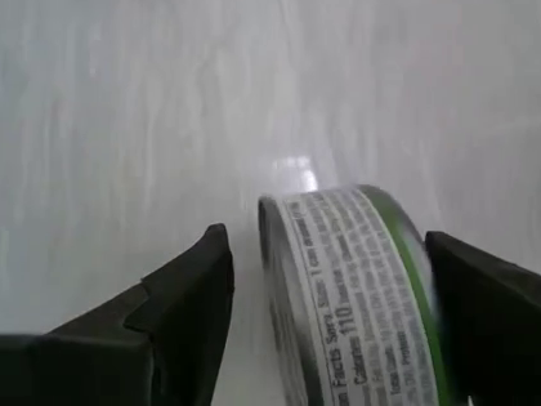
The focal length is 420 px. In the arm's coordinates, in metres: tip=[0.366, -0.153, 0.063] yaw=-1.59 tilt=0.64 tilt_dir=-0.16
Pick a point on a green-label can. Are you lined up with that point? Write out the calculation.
Green-label can: at (357, 290)
Going straight down, the gripper lands at: (332, 247)
Offset right in the picture ≈ -0.001 m
Offset up in the picture ≈ -0.011 m
Picture right, in the arm's axes = (cos(yaw), sin(yaw)) = (cos(-1.59), sin(-1.59)) = (-0.019, -1.000)
Picture up, in the arm's axes = (-sin(yaw), cos(yaw)) = (1.000, -0.019)
Move = offset right × picture right + offset up × picture up = -0.001 × (-0.019, -1.000) + (-0.011) × (1.000, -0.019) = (-0.011, 0.001) m
New position = tip + move = (0.366, -0.153) + (-0.011, 0.001) = (0.355, -0.152) m
Distance to move = √((-0.011)² + 0.001²) = 0.011 m
Lined up (within 0.02 m)? 0.011 < 0.02, so yes
